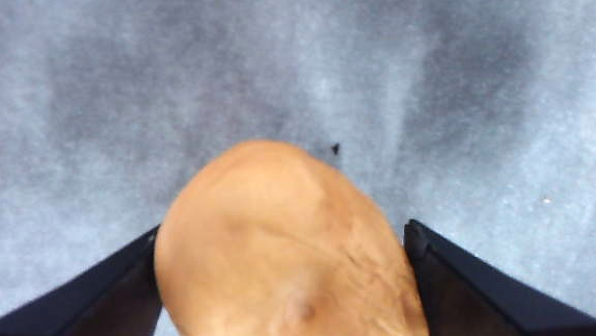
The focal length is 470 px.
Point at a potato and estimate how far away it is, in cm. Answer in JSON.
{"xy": [285, 273], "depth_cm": 9.3}
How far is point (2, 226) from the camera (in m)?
0.144
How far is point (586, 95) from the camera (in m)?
0.163
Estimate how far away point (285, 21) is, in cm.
14.4
